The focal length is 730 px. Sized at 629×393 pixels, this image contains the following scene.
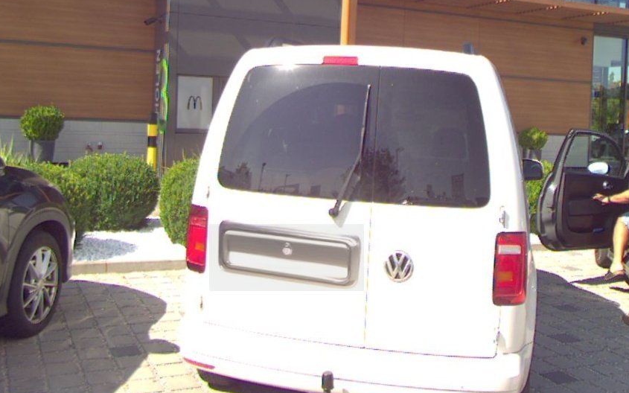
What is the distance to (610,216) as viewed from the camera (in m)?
6.81

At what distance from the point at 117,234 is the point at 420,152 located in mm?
5225

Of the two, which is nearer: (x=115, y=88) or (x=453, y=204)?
(x=453, y=204)

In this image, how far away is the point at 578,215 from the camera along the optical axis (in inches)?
273

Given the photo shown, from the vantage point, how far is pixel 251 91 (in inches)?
149

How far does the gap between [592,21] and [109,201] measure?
15121mm

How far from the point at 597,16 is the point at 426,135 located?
17.6 m

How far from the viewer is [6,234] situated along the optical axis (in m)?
4.39

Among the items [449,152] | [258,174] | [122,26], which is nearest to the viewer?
[449,152]

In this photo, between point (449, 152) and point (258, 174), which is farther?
point (258, 174)

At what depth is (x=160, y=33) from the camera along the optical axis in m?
13.7

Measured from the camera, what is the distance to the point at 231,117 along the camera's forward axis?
11.3 ft

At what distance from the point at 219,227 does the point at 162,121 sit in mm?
10287

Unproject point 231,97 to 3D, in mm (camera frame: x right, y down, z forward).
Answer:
(-392, -450, 3439)

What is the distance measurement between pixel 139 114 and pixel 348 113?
11540 millimetres

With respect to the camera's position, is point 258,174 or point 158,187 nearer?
point 258,174

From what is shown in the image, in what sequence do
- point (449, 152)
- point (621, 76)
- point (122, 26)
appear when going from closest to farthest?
point (449, 152)
point (122, 26)
point (621, 76)

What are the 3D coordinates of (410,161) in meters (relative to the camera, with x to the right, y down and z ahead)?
(0.41, -0.15, 3.15)

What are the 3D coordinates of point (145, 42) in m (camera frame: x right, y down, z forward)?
(-3.30, -2.89, 14.09)

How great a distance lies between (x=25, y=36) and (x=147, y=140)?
289cm

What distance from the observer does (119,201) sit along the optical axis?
26.3 feet

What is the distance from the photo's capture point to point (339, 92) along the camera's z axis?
3.21 metres

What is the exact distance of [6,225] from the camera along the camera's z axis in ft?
14.6
